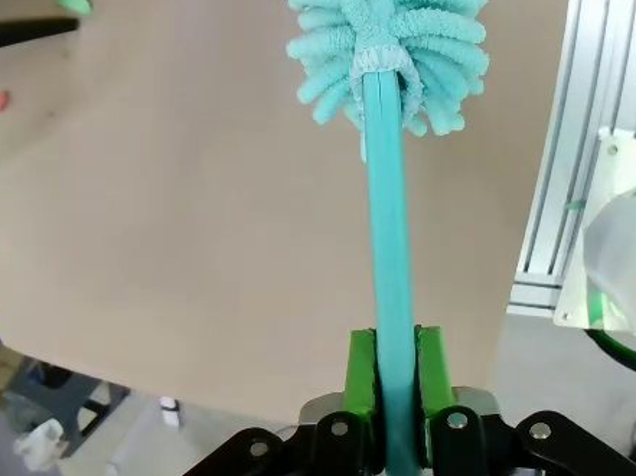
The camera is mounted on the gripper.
camera distance point (67, 411) minus point (208, 345) = 99.1 cm
nearer item, point (493, 101) vs point (71, 276) = point (493, 101)
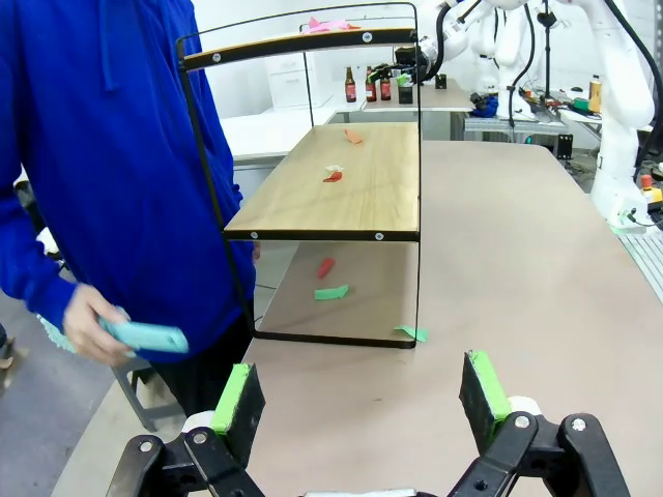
camera distance point (42, 387) minus point (81, 16) = 112.0 cm
nearer item, point (178, 477) vs point (109, 48) = point (178, 477)
